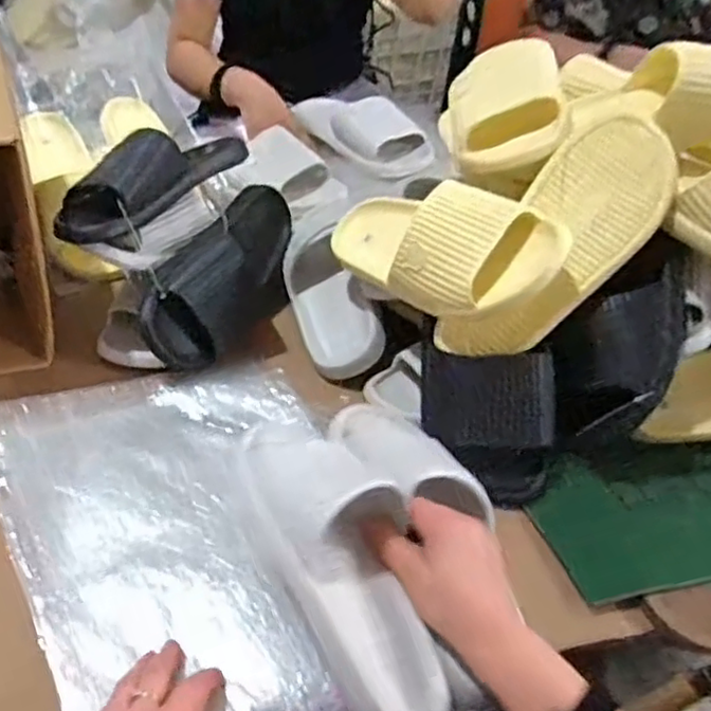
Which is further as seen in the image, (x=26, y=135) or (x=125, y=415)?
(x=26, y=135)

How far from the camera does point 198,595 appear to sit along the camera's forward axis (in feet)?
1.697

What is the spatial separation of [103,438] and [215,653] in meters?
0.248

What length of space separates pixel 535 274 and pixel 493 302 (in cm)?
3.8

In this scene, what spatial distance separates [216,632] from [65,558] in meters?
0.141

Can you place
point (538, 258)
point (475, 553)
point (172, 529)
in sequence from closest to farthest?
point (475, 553)
point (172, 529)
point (538, 258)

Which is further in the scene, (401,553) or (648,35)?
(648,35)

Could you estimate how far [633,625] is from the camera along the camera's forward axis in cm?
57.9

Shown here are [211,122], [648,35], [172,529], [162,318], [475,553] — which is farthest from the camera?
[648,35]

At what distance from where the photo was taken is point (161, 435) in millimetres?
645

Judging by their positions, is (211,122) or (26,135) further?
(211,122)

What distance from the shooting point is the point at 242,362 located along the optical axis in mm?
750

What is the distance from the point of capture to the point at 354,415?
639mm

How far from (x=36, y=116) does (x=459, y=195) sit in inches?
23.77

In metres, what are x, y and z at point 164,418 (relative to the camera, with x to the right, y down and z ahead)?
(-0.197, 0.066, 0.662)

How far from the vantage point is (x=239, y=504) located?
1.963 feet

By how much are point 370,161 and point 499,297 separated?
52.4cm

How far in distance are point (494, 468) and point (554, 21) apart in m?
1.099

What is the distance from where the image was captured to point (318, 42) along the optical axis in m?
1.464

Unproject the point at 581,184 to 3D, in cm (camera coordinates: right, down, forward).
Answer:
(18.8, -14.1, 69.0)

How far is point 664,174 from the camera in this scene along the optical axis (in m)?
0.700

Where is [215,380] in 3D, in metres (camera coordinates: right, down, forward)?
(-0.155, 0.031, 0.714)

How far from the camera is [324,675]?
47.9 cm
